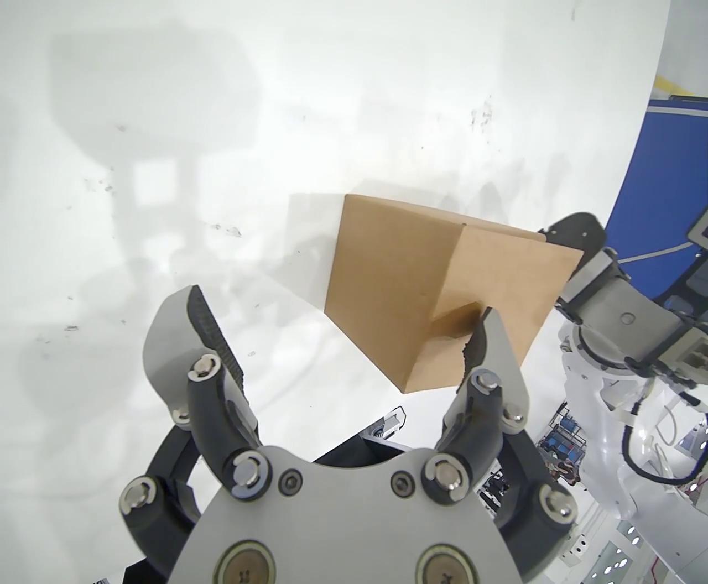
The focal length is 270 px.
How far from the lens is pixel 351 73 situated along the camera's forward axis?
0.410 ft

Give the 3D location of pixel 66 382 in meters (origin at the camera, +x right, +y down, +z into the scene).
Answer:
(-0.132, 0.040, 0.116)

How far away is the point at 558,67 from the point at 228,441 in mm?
339

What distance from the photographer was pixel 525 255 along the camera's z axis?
0.361ft

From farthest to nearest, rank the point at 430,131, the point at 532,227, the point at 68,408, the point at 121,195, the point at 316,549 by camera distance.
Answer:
the point at 532,227 → the point at 430,131 → the point at 68,408 → the point at 121,195 → the point at 316,549

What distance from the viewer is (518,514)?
0.063m

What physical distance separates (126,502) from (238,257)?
0.105 meters

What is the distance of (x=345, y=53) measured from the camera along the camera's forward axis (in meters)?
0.119

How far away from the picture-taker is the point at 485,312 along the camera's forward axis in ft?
0.370

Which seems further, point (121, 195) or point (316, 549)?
point (121, 195)

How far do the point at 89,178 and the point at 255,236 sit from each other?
0.067 m

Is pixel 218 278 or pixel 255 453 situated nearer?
pixel 255 453

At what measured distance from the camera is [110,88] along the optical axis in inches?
3.31

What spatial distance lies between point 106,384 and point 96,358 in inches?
0.65

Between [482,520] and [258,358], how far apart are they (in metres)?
0.146

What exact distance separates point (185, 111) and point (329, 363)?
0.573ft

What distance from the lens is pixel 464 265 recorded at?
0.098m

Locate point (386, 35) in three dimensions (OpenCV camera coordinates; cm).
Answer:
(2.1, -13.3, 12.5)

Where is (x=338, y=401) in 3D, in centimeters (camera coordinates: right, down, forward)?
(-0.6, 9.3, 23.9)

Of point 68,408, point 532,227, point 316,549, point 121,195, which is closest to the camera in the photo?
point 316,549

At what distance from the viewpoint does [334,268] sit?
0.168 metres

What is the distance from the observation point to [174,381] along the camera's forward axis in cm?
8.0

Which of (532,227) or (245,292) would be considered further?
(532,227)
